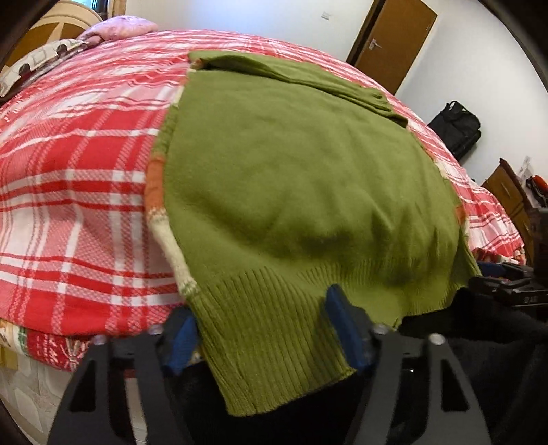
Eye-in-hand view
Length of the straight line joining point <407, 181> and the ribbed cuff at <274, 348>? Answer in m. about 0.212 m
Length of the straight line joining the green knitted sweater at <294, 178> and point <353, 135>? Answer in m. about 0.118 m
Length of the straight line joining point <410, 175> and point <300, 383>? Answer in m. about 0.237 m
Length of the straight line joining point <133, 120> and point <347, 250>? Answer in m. about 0.185 m
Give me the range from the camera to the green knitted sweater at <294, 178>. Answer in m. about 0.137 m
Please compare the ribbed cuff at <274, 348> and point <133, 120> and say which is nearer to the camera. the ribbed cuff at <274, 348>
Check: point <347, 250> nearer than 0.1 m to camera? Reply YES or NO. NO
